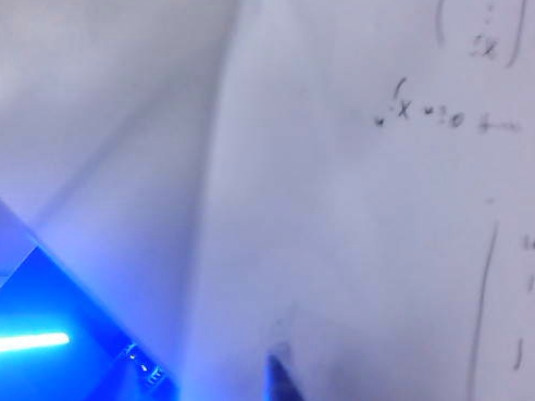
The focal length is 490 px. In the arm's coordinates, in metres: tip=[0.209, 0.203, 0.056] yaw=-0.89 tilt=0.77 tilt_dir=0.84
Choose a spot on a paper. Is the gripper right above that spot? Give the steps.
Paper: at (395, 227)
Going straight down, the gripper lands at: (230, 340)
Gap right in the image ≈ 0.042 m
Gap up in the image ≈ 0.029 m
Image right, in the arm's axes = (cos(yaw), sin(yaw)) = (cos(-0.89), sin(-0.89)) = (0.629, -0.777)
Image up, in the arm's axes = (-sin(yaw), cos(yaw)) = (0.777, 0.629)
Move = gap right × image right + gap up × image up = 0.042 × (0.629, -0.777) + 0.029 × (0.777, 0.629) = (0.049, -0.014) m
New position = tip + move = (0.209, 0.203) + (0.049, -0.014) = (0.258, 0.189) m
Length of the move = √(0.049² + (-0.014)²) = 0.051 m
Lined up (within 0.02 m)? 0.051 ≥ 0.02, so no
